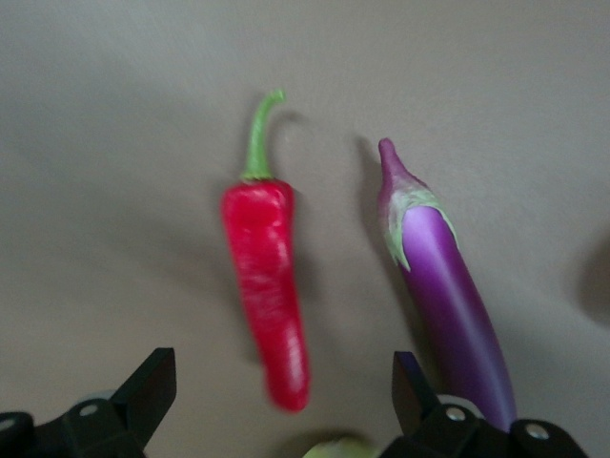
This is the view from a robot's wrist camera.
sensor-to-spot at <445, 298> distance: 19 cm
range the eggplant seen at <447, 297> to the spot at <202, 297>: 15 cm
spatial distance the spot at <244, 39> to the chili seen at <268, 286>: 14 cm
